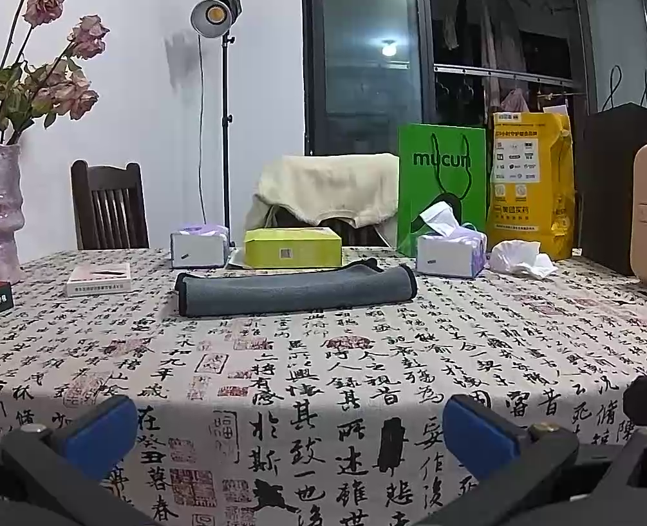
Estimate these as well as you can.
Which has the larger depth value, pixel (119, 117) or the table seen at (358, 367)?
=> Pixel (119, 117).
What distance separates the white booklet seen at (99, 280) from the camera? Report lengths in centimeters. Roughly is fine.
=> About 63 centimeters from the camera.
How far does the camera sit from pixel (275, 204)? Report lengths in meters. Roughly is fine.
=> Approximately 1.71 meters.
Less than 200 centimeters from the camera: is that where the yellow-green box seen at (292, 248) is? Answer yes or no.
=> Yes.
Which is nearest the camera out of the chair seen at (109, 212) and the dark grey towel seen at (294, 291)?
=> The dark grey towel, it seems.
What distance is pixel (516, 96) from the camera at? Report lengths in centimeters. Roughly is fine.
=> The depth is 296 centimeters.
